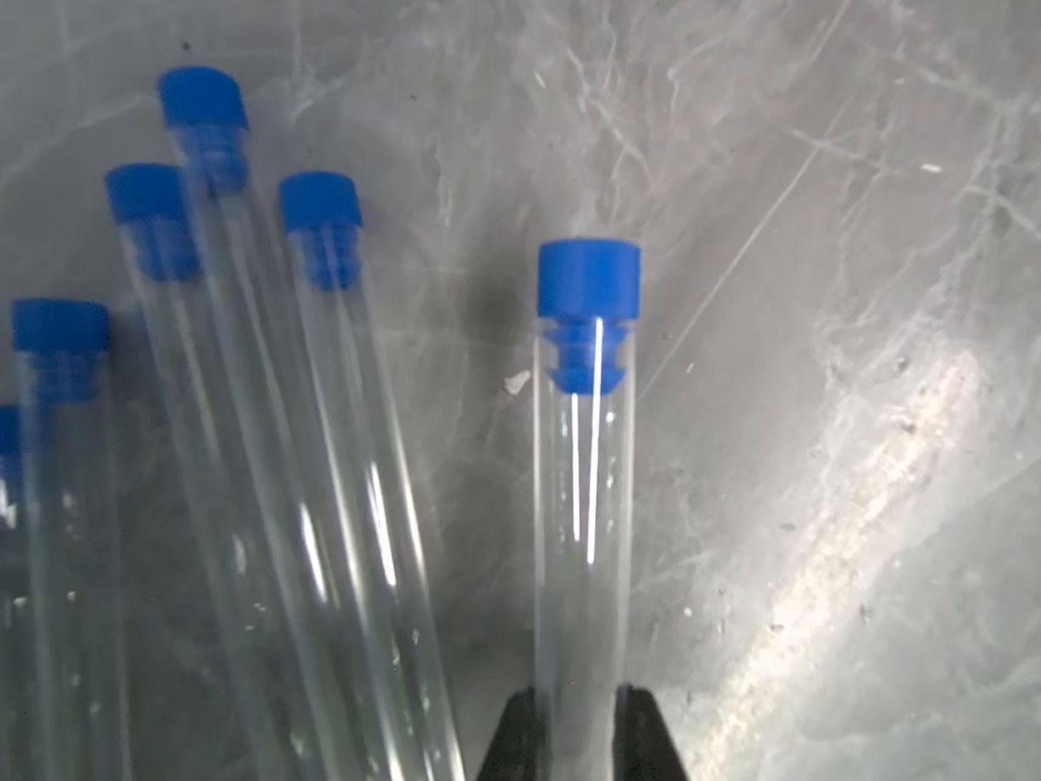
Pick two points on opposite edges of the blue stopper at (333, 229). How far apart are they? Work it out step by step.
Actual size: about 1.3 cm
Opposite edges: (295, 236), (362, 224)
Size in the image = sqrt((362 - 295)^2 + (236 - 224)^2) = 68 px
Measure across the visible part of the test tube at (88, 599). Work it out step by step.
Actual size: about 2.1 cm
Opposite edges: (31, 603), (121, 598)
Size in the image = sqrt((121 - 31)^2 + (603 - 598)^2) = 90 px
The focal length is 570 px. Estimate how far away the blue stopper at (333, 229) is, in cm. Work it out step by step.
Depth = focal length * actual size / size in the image = 570 * 1.3 / 68 = 10.9 cm
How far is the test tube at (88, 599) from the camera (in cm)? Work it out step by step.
Depth = focal length * actual size / size in the image = 570 * 2.1 / 90 = 13.3 cm
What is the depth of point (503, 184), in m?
0.124
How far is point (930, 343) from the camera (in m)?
0.121
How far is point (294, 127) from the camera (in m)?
0.126
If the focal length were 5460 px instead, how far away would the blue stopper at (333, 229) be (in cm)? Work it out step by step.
Depth = focal length * actual size / size in the image = 5460 * 1.3 / 68 = 104.4 cm
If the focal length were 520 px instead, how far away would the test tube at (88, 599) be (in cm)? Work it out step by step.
Depth = focal length * actual size / size in the image = 520 * 2.1 / 90 = 12.1 cm
